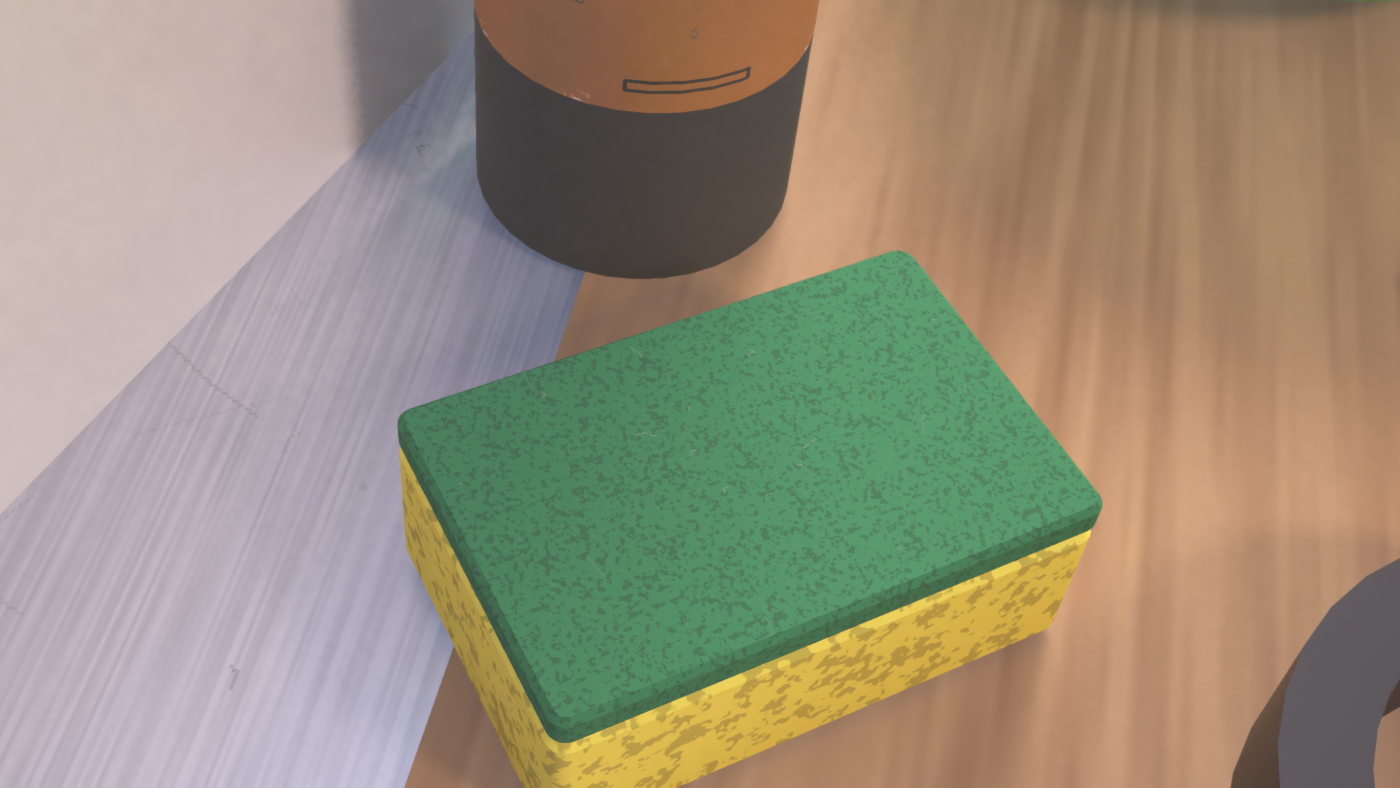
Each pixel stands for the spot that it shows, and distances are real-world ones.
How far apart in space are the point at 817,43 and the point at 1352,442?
0.135 meters

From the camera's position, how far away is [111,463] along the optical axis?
0.967 feet

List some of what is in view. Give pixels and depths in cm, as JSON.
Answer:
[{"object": "sponge", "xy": [737, 526], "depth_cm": 25.3}]

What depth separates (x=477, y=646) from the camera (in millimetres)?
258

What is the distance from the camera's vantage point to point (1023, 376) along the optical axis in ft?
1.054

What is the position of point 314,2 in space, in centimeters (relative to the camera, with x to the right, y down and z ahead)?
(-6.6, -6.7, 31.0)

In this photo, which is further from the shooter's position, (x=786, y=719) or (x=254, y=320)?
(x=254, y=320)

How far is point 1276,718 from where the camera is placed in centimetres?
25.6

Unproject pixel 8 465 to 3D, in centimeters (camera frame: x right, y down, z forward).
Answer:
(-10.8, 1.1, 28.3)

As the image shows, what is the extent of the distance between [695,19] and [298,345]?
0.298 ft

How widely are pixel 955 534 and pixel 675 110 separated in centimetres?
8.9

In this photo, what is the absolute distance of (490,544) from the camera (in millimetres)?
248

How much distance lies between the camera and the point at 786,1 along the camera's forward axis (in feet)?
0.959

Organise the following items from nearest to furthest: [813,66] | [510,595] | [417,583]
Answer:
[510,595]
[417,583]
[813,66]

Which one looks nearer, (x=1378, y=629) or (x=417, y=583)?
(x=1378, y=629)

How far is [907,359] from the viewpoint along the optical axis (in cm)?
27.6

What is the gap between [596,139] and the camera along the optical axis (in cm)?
30.4

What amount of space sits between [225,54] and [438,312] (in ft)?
0.192
